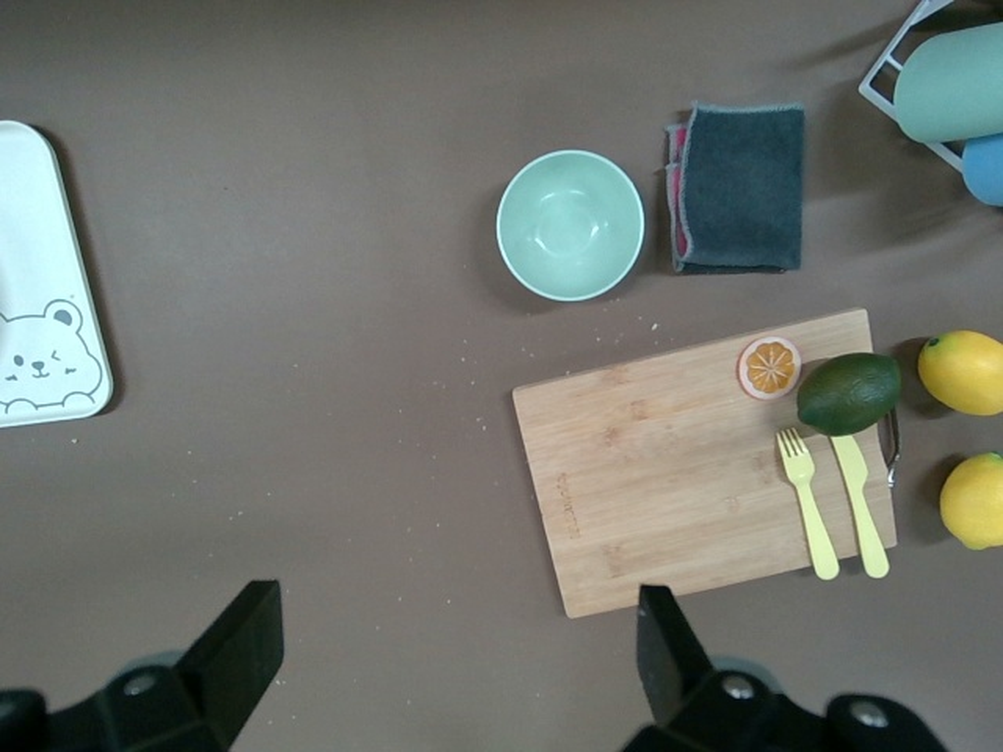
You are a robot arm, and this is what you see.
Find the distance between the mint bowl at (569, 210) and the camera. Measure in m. 0.524 m
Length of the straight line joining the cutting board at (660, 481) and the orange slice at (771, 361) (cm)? 14.9 cm
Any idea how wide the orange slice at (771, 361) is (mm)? 55 mm
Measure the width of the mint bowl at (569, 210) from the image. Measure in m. 0.119 m
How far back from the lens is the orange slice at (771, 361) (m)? 0.544 m
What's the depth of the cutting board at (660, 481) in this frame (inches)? 22.4 in
